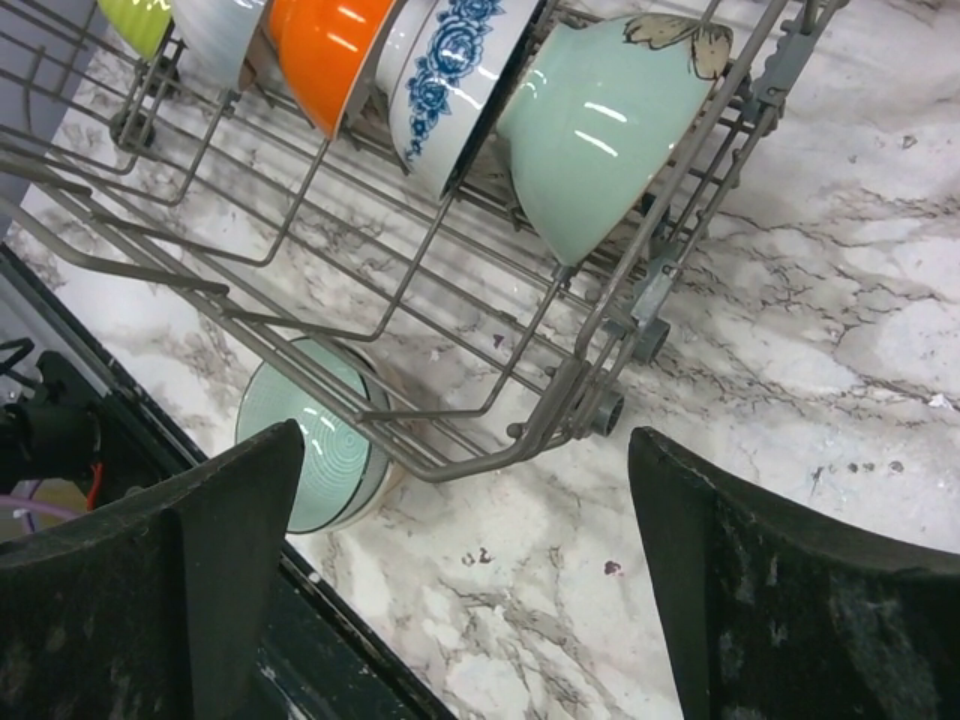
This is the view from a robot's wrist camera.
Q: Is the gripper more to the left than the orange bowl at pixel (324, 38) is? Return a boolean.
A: False
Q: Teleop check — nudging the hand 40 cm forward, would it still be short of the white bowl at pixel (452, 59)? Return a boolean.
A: False
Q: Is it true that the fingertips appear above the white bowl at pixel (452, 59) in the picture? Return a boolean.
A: False
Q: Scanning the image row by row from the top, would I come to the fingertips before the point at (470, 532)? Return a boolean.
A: True
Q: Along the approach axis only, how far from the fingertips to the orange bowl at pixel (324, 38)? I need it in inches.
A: 9.4
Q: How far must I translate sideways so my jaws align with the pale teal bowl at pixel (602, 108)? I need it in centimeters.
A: 5.2 to the right
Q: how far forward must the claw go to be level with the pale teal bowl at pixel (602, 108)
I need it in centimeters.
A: 13.8
